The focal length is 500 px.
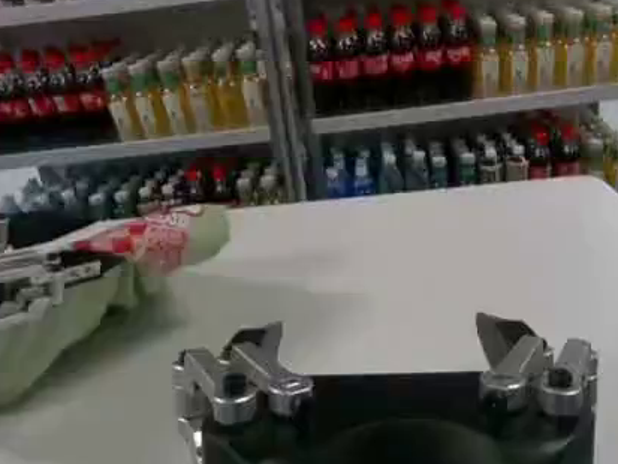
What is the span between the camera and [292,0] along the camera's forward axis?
123.8cm

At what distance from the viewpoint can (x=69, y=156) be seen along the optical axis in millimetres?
1420

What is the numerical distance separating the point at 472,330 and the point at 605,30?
114.3cm

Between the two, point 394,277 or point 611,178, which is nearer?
point 394,277

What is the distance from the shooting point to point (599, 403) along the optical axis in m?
0.30

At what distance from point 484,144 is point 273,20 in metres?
0.67

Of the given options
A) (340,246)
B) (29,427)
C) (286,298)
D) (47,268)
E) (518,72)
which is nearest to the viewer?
(47,268)

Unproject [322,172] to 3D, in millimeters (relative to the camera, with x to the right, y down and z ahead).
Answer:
(41, -163, 1374)

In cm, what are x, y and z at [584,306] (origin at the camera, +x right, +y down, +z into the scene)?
(22.8, 6.1, 38.5)

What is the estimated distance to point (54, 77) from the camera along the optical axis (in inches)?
54.27

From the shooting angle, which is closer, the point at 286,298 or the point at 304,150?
the point at 286,298

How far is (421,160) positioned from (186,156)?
29.52 inches

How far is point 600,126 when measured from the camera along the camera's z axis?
1.34m

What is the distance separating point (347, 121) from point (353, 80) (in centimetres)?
11.1

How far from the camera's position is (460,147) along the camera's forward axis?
4.565 feet

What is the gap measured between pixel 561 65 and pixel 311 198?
74.2 centimetres

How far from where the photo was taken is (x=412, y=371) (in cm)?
35.8

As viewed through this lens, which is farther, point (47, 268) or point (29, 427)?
point (29, 427)

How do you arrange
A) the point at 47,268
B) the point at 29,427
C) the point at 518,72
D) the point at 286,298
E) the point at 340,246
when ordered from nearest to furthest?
1. the point at 47,268
2. the point at 29,427
3. the point at 286,298
4. the point at 340,246
5. the point at 518,72

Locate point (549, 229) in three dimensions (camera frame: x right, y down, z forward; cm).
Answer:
(25.9, -0.2, 50.5)

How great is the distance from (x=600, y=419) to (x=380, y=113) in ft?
3.54

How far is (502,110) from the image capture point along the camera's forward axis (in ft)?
4.08

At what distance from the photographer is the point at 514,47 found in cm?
119.7
